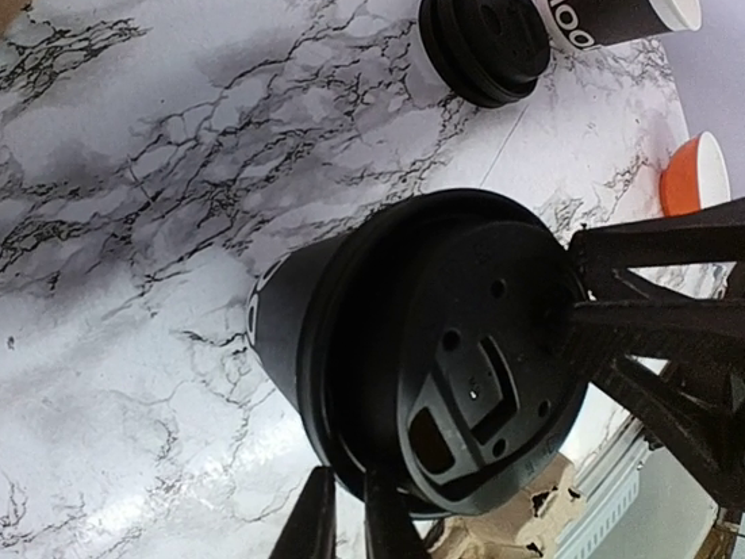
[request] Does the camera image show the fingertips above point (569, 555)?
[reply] Yes.
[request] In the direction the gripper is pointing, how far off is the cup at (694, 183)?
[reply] Estimated 26.2 cm.
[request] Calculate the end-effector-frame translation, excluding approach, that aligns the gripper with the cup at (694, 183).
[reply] Slide 31.5 cm right and 0.1 cm up.
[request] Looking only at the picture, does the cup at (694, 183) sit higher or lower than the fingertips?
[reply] The cup at (694, 183) is higher in the picture.
